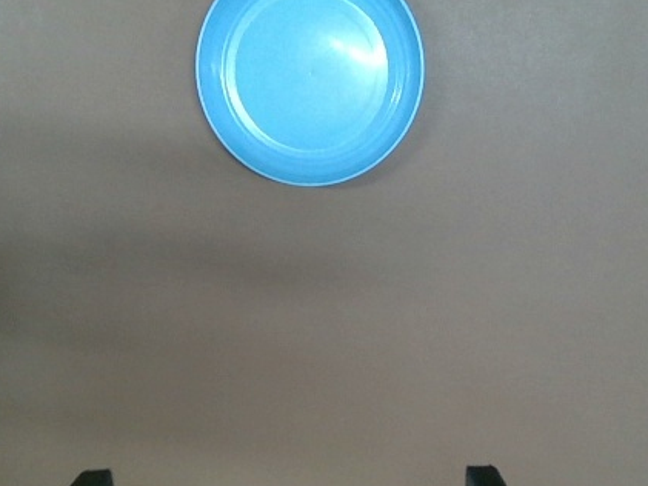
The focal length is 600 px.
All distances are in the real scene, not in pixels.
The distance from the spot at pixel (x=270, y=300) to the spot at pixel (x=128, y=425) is 0.22 meters.
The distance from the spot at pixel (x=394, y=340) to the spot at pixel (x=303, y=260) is 0.12 meters.
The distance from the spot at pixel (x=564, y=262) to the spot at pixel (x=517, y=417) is 0.17 meters.
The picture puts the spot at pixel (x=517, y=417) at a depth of 0.60 meters.
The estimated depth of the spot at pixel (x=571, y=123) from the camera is 0.53 meters.
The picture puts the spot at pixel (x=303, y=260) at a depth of 0.58 meters.
